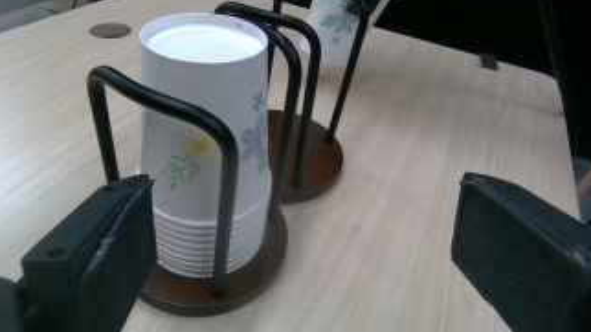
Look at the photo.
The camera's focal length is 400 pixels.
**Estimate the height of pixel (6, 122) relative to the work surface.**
approx. 0 mm

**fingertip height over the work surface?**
approx. 125 mm

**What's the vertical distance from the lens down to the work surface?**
approx. 204 mm

